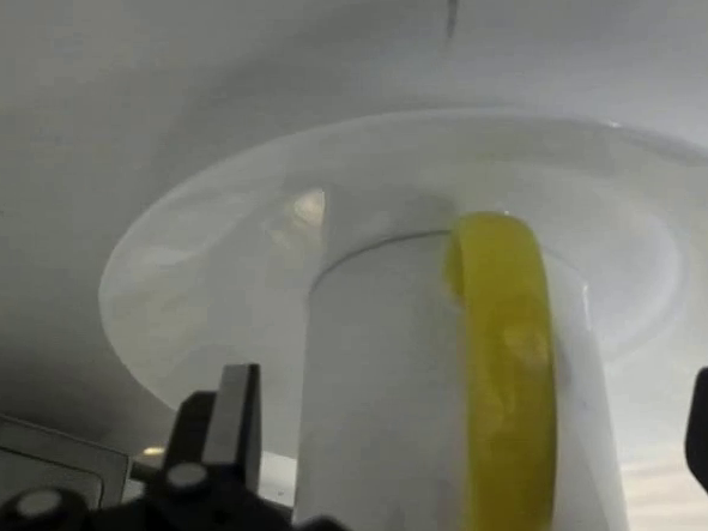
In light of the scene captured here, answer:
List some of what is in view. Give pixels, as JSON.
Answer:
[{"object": "mug", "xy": [382, 405]}]

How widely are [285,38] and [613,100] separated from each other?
69 mm

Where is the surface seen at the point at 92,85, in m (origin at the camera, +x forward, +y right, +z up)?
(0.175, -0.056, 0.039)

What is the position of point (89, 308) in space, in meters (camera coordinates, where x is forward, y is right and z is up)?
(0.252, -0.083, -0.014)

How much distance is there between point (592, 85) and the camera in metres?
0.172

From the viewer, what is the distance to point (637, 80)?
17.1cm

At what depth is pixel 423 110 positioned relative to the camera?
16.7 centimetres

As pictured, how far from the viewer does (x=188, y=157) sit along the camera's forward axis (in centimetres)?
19.4

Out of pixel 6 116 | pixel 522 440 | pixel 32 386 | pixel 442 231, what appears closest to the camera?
pixel 522 440

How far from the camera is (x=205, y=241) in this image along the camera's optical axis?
0.200 m

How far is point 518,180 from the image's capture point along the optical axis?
0.630ft

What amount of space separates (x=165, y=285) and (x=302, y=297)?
1.54 inches

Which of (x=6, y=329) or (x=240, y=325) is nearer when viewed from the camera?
(x=240, y=325)

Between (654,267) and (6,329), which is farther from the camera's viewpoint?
(6,329)

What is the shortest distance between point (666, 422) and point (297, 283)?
5.41 inches

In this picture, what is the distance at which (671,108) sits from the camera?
0.177 meters

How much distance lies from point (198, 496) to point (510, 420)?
0.066m

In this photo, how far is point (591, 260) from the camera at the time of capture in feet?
0.718
